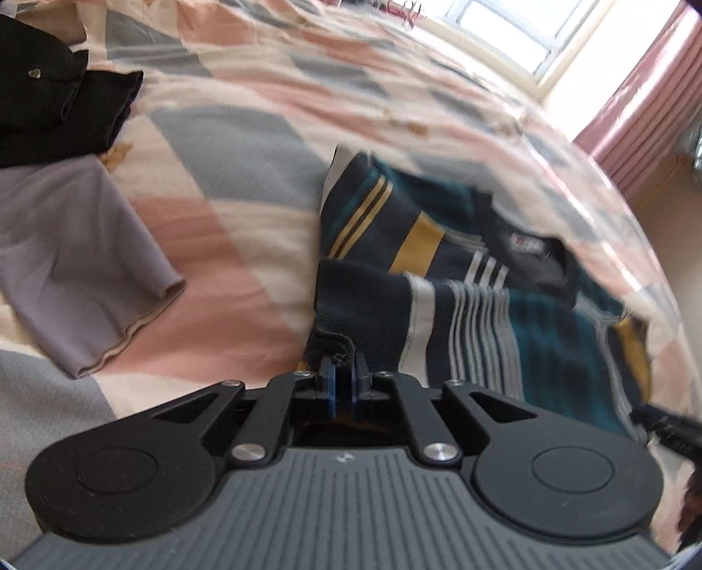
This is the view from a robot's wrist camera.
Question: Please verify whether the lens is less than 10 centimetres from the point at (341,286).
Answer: no

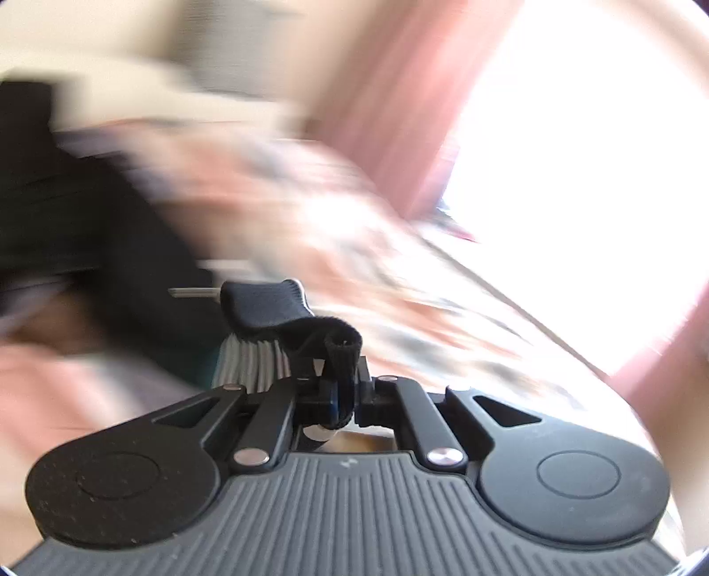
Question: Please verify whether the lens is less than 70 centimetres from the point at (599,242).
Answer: no

